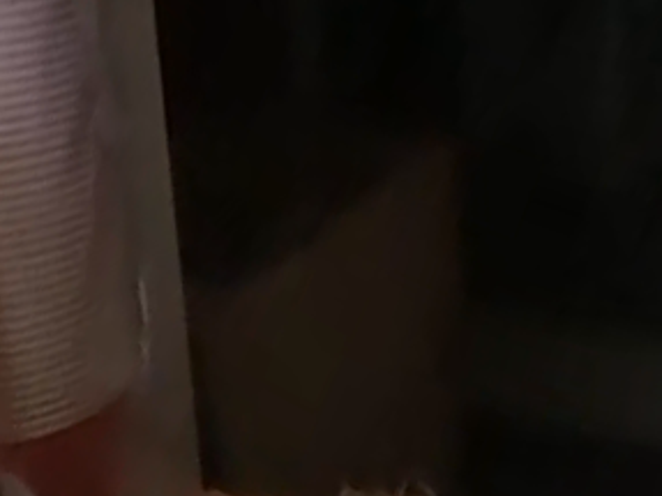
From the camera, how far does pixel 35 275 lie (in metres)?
0.821

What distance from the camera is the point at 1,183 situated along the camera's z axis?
0.801 meters

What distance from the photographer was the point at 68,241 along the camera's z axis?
2.683 ft

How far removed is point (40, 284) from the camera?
2.701ft

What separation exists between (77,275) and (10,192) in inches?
2.64

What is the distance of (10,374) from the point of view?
842 millimetres

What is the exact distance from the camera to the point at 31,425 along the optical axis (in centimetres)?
85.8

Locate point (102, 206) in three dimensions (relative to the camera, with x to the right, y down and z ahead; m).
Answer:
(-0.143, -0.026, 0.830)

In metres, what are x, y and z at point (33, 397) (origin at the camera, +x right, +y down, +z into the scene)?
(-0.191, 0.096, 0.849)

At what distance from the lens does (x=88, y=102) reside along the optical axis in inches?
31.33

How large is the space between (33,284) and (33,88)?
0.412 ft

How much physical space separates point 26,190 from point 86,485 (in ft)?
0.654

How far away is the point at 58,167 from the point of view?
801 millimetres

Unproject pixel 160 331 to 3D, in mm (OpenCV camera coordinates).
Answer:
(-156, 76, 1218)

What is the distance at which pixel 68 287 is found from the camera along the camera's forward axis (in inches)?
32.50
